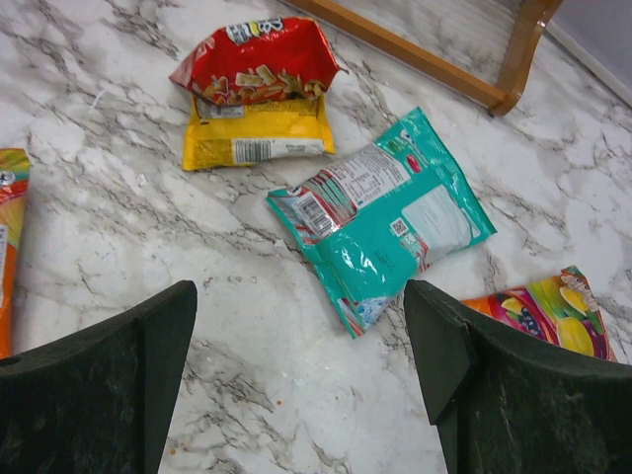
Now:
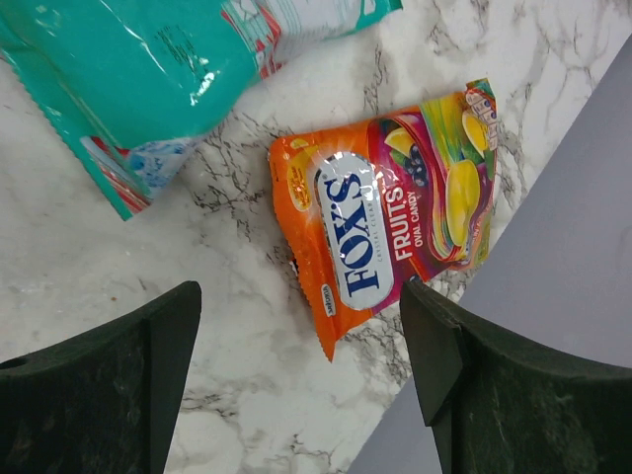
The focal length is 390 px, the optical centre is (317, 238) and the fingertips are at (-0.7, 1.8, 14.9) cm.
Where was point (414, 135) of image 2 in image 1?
[523, 302]
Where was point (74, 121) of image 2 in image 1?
[336, 292]
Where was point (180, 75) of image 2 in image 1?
[382, 269]
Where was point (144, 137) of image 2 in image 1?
[365, 296]
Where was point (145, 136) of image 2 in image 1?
[366, 296]
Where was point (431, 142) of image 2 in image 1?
[537, 306]
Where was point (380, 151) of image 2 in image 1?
[499, 311]
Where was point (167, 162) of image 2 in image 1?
[374, 309]
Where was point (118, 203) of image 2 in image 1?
[350, 330]
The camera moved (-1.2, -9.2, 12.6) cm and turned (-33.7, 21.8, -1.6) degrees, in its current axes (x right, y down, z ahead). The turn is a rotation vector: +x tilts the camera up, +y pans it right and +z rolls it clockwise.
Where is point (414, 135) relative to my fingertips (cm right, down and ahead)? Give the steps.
Match in image 1: (523, 302)
Lens distortion: small
Without the rotation = (523, 302) rotated by (33.7, -21.8, 1.6) degrees = (365, 69)
Shift in y = 69 - 135 = -66 px
Pixels from centre = 69 - 238 = -169 px
Depth = (focal length * move down - pixels from centre * move ahead) / shift = (390 * (-9.2) - (-169) * 12.6) / (-66) = (-3588 - (-2129.4)) / (-66) = -1458.6 / (-66) = 22.1 cm
Right of the camera = (x - centre x) * depth / focal length = (414 - 317) * 22.1 / 390 = 5.5 cm
Down from the camera = (y - centre y) * depth / focal length = (135 - 238) * 22.1 / 390 = -5.8 cm
Offset = (right, down, depth) - fingertips = (5.5, -5.8, 22.1) - (-0.7, 1.8, 14.9) = (6.2, -7.6, 7.2) cm
Would the fingertips close on that exact spot? no
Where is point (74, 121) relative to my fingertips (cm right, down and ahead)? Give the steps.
Match in image 1: (336, 292)
Lens distortion: small
Without the rotation = (336, 292) rotated by (33.7, -21.8, 1.6) degrees = (173, 40)
Shift in x = 173 - 74 = 99 px
Pixels from centre = 173 - 317 = -144 px
Depth = (focal length * move right - pixels from centre * move ahead) / shift = (390 * (-1.2) - (-144) * 12.6) / 99 = (-468 - (-1814.4)) / 99 = 1346.4 / 99 = 13.6 cm
Right of the camera = (x - centre x) * depth / focal length = (74 - 317) * 13.6 / 390 = -8.5 cm
Down from the camera = (y - centre y) * depth / focal length = (121 - 238) * 13.6 / 390 = -4.1 cm
Offset = (right, down, depth) - fingertips = (-8.5, -4.1, 13.6) - (-0.7, 1.8, 14.9) = (-7.8, -5.9, -1.3) cm
Would the fingertips close on that exact spot? no
